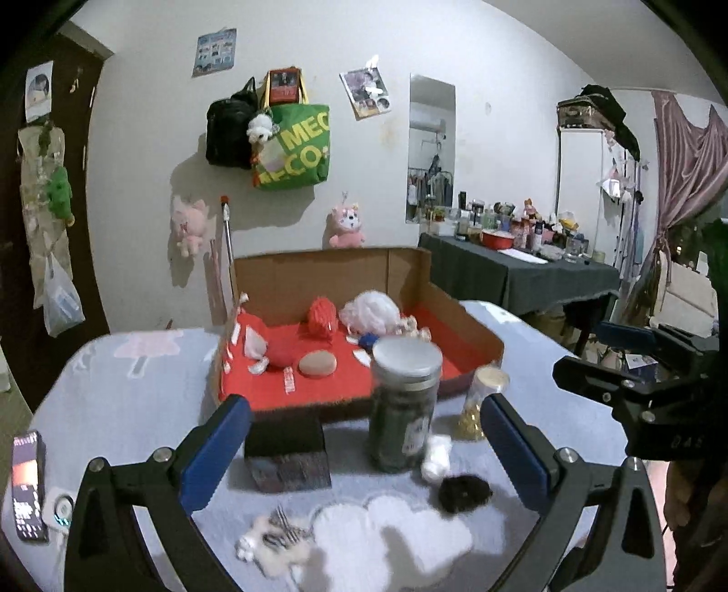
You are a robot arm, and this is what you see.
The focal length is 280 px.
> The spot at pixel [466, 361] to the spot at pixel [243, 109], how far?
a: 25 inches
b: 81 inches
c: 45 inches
c
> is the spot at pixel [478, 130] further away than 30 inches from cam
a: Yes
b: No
a
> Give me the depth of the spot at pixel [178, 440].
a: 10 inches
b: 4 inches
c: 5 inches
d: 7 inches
a
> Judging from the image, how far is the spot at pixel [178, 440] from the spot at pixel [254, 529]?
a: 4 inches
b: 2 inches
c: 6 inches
c
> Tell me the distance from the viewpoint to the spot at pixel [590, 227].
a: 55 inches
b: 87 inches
a
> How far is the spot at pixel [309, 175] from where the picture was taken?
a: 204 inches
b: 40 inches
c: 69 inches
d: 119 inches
b
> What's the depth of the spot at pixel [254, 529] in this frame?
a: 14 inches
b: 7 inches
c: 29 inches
b
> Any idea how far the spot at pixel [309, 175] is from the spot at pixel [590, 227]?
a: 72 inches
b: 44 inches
a
